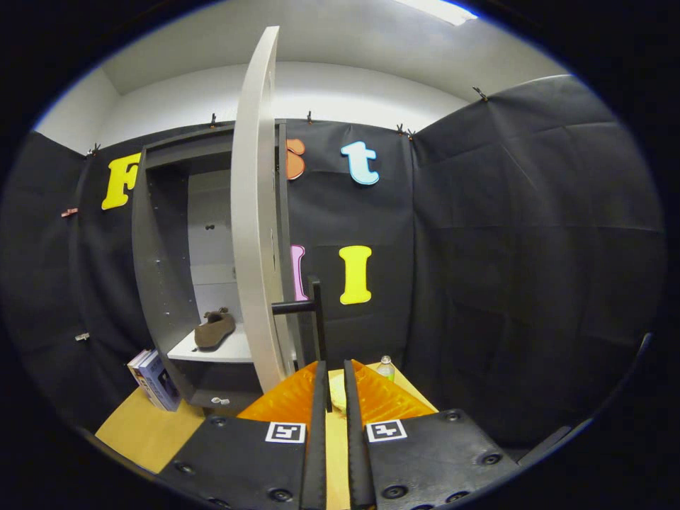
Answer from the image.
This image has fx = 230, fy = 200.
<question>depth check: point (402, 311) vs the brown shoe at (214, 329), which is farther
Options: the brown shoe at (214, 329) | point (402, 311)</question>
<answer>point (402, 311)</answer>
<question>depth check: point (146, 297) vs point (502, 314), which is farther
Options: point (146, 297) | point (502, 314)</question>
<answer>point (502, 314)</answer>
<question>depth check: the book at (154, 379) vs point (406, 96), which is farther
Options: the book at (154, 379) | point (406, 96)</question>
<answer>point (406, 96)</answer>
